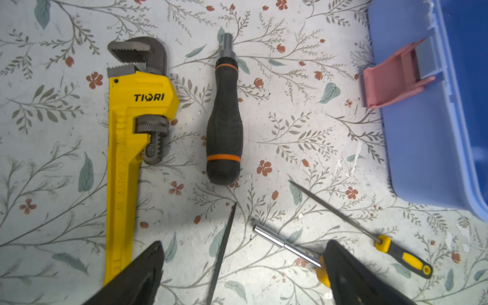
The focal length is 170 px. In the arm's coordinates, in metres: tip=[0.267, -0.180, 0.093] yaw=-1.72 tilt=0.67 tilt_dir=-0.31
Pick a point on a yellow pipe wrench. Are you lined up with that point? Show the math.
Yellow pipe wrench: at (124, 158)
Spot straight below the gripper: (232, 222)
Error right in the image ~ -0.099 m
Error up in the image ~ 0.058 m
Image right, in the arm's axes = (cos(yaw), sin(yaw)) = (cos(-1.72), sin(-1.72)) = (-0.149, -0.989)
Image up, in the arm's axes = (-sin(yaw), cos(yaw)) = (0.989, -0.149)
Move = error right * image right + error up * image up = -0.099 * (-0.149, -0.989) + 0.058 * (0.989, -0.149) = (0.072, 0.089) m
Target = tip + move = (0.267, -0.180) + (0.072, 0.089) = (0.339, -0.091) m
Distance to move = sqrt(0.072**2 + 0.089**2) = 0.114 m
Lined up (within 0.02 m)? 0.114 >= 0.02, so no
